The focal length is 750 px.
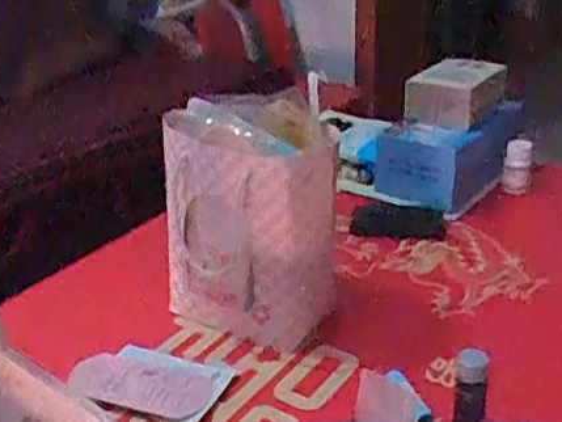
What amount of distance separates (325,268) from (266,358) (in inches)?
3.91

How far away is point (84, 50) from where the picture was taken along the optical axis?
0.727m

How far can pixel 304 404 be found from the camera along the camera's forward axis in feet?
2.070

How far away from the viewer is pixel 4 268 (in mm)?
905

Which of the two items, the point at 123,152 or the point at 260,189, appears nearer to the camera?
the point at 260,189

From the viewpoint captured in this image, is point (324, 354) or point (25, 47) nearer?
point (324, 354)

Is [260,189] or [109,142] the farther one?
[109,142]

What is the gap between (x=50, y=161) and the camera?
81.9 centimetres

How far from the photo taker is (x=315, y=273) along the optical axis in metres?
0.657

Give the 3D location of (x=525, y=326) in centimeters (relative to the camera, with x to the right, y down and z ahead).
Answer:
(24.3, 11.5, 75.4)

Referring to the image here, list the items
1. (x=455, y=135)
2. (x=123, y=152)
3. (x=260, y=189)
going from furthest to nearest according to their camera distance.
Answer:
(x=455, y=135) > (x=123, y=152) > (x=260, y=189)

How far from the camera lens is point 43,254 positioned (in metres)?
0.883

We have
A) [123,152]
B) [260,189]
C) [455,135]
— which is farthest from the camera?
[455,135]

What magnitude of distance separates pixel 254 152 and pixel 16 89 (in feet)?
1.105

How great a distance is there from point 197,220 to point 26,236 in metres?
0.323

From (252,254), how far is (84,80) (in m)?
0.256

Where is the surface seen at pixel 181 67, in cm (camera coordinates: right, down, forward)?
(-9.0, -12.9, 67.1)

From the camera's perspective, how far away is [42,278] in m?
0.900

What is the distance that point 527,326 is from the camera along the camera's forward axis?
75.4 cm

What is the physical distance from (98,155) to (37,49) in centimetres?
12.4

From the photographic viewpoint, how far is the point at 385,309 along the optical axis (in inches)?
29.80

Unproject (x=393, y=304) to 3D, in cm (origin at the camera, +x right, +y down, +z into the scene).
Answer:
(11.2, 9.3, 75.0)

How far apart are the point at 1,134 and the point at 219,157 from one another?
34.3 cm
